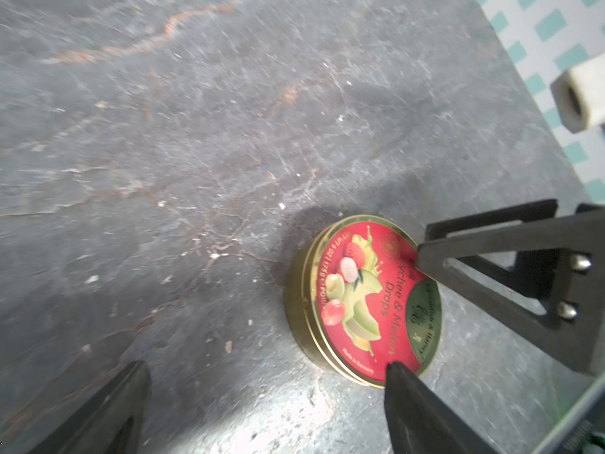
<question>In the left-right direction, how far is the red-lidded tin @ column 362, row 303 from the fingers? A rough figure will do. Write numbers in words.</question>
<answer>Six centimetres to the right</answer>
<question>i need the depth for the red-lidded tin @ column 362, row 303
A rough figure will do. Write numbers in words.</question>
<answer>Sixteen centimetres</answer>
